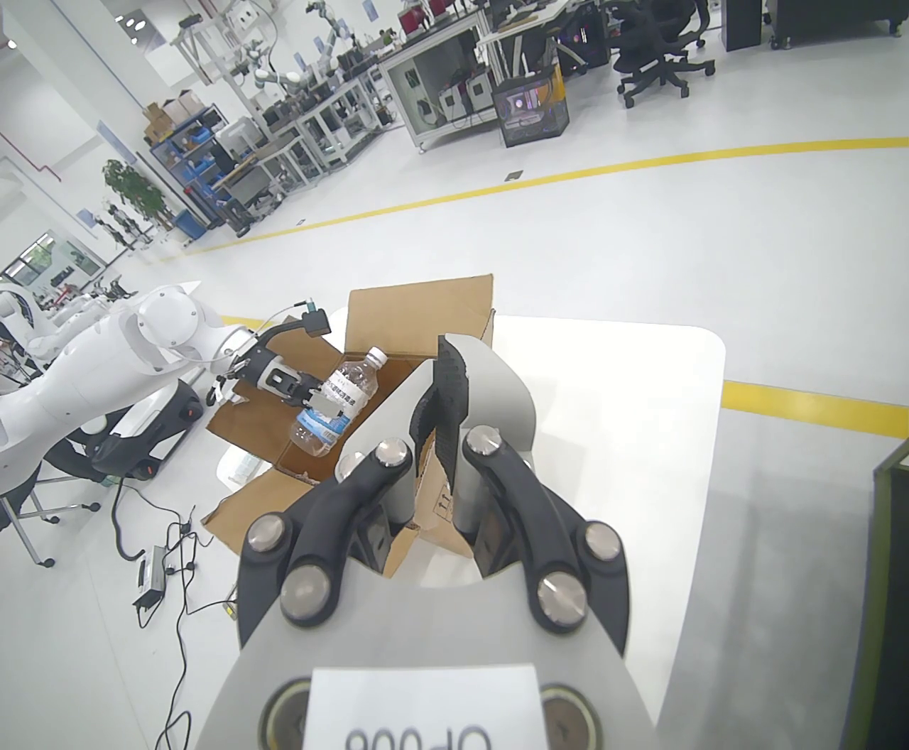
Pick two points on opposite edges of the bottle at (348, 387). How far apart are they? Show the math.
Real size: about 17.7 cm
Edge pixels: (301, 448), (379, 349)
Size in the image = sqrt((379 - 301)^2 + (448 - 349)^2) = 126 px
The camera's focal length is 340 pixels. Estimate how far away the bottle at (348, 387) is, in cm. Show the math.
Depth = focal length * real size / size in the image = 340 * 17.7 / 126 = 47.8 cm
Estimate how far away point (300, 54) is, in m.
4.533
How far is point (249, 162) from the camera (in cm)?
423.7
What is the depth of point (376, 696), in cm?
4.4
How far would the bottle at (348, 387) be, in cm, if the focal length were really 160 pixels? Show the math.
Depth = focal length * real size / size in the image = 160 * 17.7 / 126 = 22.5 cm
